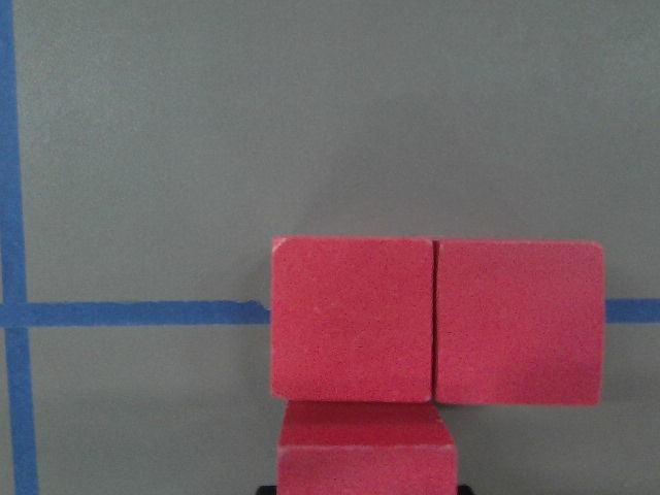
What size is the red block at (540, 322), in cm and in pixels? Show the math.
True span ≈ 5.1 cm
Opposite edges: (437, 321), (604, 323)
Span in the image = √((604 - 437)² + (323 - 321)²) = 167 px
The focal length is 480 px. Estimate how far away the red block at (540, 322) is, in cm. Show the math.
Depth = focal length · true span / span in the image = 480 · 5.1 / 167 = 14.7 cm
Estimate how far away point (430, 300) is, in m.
0.147
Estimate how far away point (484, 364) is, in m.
0.146
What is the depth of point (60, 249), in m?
0.196
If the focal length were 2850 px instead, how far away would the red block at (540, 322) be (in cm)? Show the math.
Depth = focal length · true span / span in the image = 2850 · 5.1 / 167 = 87.0 cm
